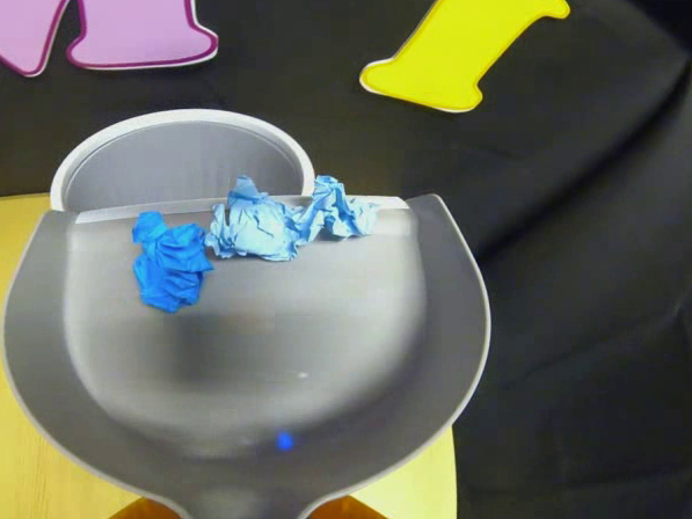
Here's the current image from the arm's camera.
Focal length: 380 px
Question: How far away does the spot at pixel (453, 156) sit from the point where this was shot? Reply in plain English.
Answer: Around 34.3 cm.

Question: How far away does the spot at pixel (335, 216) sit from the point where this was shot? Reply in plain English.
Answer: Around 17.7 cm.

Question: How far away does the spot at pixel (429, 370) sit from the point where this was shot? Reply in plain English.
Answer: Around 14.6 cm.

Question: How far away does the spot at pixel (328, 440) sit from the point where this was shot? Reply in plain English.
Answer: Around 13.2 cm.

